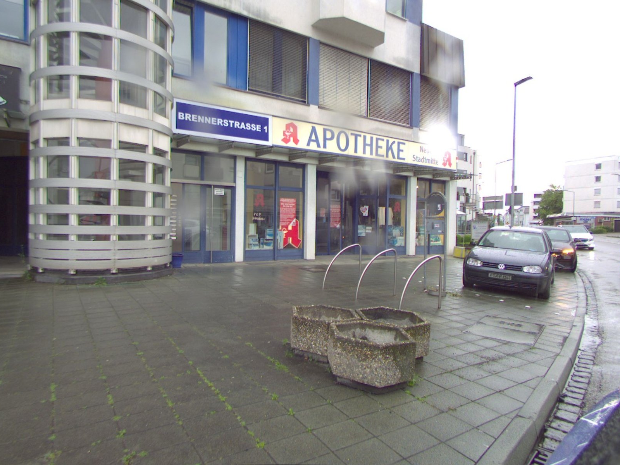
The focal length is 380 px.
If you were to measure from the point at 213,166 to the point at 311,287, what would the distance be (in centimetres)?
641

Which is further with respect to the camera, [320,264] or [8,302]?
[320,264]

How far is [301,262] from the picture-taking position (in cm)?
1155

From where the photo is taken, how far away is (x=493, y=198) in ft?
152

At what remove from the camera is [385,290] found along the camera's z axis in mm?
7912

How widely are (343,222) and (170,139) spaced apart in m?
10.7

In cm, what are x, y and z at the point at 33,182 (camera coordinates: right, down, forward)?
(-543, -95, 720)

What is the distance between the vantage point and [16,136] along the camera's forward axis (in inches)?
373

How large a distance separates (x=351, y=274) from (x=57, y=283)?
637cm

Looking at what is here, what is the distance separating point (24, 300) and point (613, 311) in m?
9.99

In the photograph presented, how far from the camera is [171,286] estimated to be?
714 cm

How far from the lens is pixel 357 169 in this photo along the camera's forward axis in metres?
14.5

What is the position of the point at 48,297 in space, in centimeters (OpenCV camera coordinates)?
(-414, 100, 584)

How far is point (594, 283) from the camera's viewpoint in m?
10.5

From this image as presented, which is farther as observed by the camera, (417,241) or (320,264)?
(417,241)

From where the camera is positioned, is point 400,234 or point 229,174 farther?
point 400,234

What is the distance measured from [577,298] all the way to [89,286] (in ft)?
32.4

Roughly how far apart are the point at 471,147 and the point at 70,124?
68.9m

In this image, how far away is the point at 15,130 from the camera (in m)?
8.20

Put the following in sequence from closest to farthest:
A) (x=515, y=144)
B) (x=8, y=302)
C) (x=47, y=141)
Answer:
(x=8, y=302)
(x=47, y=141)
(x=515, y=144)

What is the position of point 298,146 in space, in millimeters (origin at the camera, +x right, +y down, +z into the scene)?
(-354, -2592, 11975)

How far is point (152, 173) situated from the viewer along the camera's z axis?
782 centimetres

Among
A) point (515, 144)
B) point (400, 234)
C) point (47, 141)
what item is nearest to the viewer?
point (47, 141)
